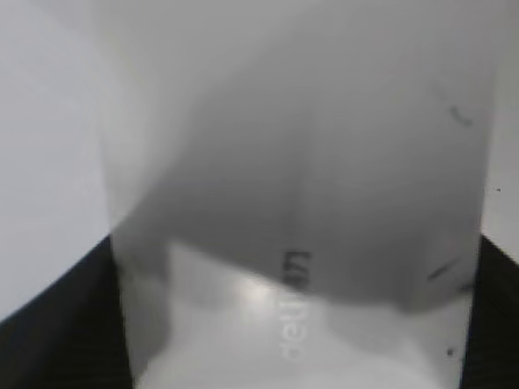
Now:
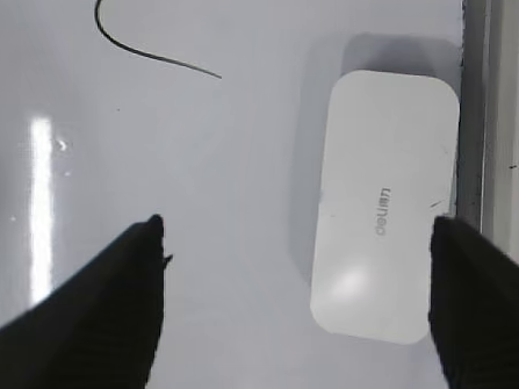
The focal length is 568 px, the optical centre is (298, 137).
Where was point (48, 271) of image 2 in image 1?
out of view
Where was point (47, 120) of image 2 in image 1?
out of view
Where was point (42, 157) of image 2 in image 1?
out of view
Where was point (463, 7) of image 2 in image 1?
out of view
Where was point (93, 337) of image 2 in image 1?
on the gripper
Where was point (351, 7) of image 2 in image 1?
out of view
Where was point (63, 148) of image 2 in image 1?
out of view
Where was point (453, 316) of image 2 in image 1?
on the gripper
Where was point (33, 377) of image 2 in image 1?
on the gripper
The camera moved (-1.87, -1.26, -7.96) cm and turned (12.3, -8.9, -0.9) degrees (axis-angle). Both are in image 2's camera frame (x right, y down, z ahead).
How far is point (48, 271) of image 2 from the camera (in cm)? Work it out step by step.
Match in image 1: out of view, so can't triangulate
Depth: about 34.5 cm
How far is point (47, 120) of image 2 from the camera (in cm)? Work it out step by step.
Match in image 1: out of view, so can't triangulate
Depth: about 33.6 cm
